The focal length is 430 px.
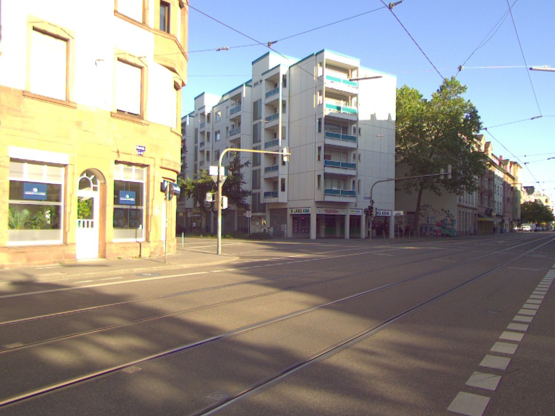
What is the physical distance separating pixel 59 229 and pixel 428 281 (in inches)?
454

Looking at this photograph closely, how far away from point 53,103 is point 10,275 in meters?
5.80

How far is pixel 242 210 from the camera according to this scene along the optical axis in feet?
177

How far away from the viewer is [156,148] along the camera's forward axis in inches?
680

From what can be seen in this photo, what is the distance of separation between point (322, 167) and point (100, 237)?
30.7 m

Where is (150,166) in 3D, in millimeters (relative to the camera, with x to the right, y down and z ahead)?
(-4999, -1593, 17087)

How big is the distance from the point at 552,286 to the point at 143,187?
13723 mm

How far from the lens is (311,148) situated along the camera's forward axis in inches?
1756

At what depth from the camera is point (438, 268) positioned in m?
14.1

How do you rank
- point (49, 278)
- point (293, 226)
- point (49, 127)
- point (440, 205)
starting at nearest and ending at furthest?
point (49, 278)
point (49, 127)
point (293, 226)
point (440, 205)

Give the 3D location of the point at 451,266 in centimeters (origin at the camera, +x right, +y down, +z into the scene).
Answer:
(583, 189, 1463)

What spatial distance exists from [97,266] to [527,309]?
35.7 feet

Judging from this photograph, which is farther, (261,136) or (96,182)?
(261,136)

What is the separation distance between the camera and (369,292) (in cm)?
904

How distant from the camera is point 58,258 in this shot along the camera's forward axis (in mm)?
13776

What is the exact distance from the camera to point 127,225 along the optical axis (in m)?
19.3

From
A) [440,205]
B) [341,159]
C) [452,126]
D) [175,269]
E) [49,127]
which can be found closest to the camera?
[175,269]

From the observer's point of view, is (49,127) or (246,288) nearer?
(246,288)

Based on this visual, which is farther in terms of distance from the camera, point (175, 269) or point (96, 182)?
point (96, 182)

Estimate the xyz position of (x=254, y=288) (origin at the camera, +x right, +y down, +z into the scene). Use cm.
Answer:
(-49, 170, 947)

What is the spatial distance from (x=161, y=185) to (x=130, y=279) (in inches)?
314

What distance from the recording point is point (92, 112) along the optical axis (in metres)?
14.9

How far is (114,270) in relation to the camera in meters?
12.4
